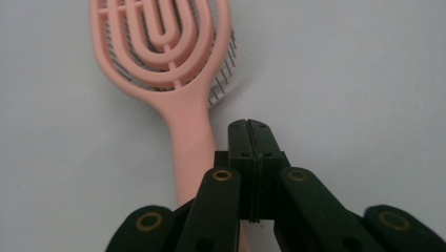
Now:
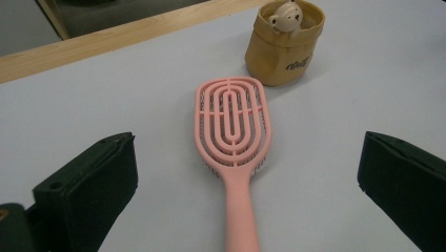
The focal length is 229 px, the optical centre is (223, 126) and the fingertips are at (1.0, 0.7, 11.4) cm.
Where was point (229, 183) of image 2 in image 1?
[170, 119]
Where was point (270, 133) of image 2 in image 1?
[226, 9]
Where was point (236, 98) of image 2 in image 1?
out of view
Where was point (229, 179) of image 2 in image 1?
[170, 111]
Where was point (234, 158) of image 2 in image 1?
[172, 74]
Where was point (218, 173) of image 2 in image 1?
[152, 107]
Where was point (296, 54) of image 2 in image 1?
out of view
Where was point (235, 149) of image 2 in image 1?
[171, 58]
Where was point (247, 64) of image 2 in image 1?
out of view
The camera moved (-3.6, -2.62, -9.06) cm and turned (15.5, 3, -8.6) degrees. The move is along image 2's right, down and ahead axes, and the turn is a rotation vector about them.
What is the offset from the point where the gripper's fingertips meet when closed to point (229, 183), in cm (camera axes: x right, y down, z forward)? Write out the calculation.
Match in image 1: (170, 119)
Lens distortion: small
Corrected for the turn = (170, 119) rotated by (-15.5, -3, 8.6) degrees = (153, 173)
Disparity in x = 153 - 229 = -76 px
Pixels from centre = 153 - 223 = -70 px
Depth = (focal length * move right - pixels from centre * move ahead) / disparity = (229 * (-3.6) - (-70) * (-9.06)) / (-76) = (-824.4 - 634.2) / (-76) = -1458.6 / (-76) = 19.2 cm
Right of the camera = (x - centre x) * depth / focal length = (229 - 223) * 19.2 / 229 = 0.5 cm
Down from the camera = (y - centre y) * depth / focal length = (183 - 126) * 19.2 / 229 = 4.8 cm
Offset = (right, down, depth) - fingertips = (0.5, 4.8, 19.2) - (1.0, 0.7, 11.4) = (-0.5, 4.1, 7.8) cm
If I closed now, would that point be between the fingertips? no
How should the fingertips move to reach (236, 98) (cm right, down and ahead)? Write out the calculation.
Match in image 1: out of view, so can't triangulate
Depth ~ 23.7 cm
Right of the camera = (x - centre x) * depth / focal length = (236 - 223) * 23.7 / 229 = 1.3 cm
Down from the camera = (y - centre y) * depth / focal length = (98 - 126) * 23.7 / 229 = -2.9 cm
Offset = (right, down, depth) - fingertips = (1.3, -2.9, 23.7) - (1.0, 0.7, 11.4) = (0.3, -3.6, 12.3) cm
If I closed now, would that point be between the fingertips? no
